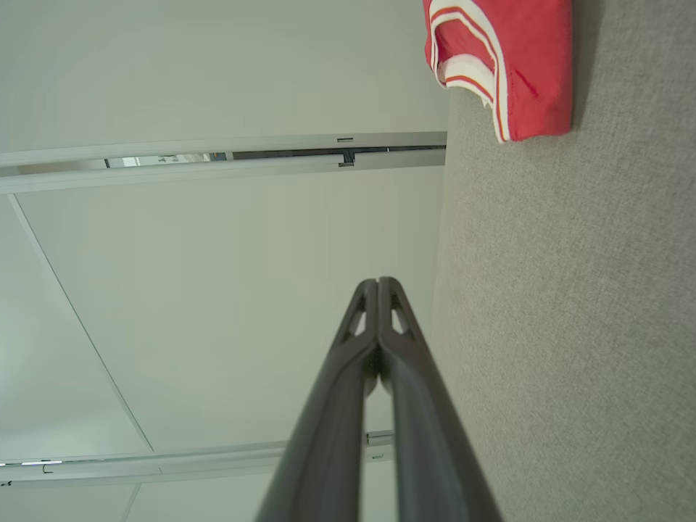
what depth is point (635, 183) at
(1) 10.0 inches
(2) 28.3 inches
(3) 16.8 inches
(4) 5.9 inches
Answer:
4
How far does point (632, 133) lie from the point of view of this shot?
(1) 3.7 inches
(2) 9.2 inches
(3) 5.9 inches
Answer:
3
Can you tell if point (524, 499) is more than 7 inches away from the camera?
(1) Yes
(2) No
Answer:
1
